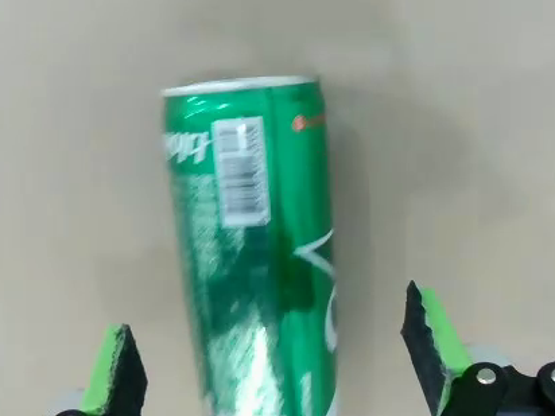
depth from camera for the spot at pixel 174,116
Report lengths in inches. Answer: 5.4 inches
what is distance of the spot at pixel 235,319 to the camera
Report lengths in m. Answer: 0.146 meters
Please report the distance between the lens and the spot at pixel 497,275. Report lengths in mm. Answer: 191 millimeters
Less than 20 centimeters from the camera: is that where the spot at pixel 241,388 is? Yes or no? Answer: Yes
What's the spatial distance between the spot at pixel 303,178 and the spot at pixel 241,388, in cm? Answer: 7.1 centimeters
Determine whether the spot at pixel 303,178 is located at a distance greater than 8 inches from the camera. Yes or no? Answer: No
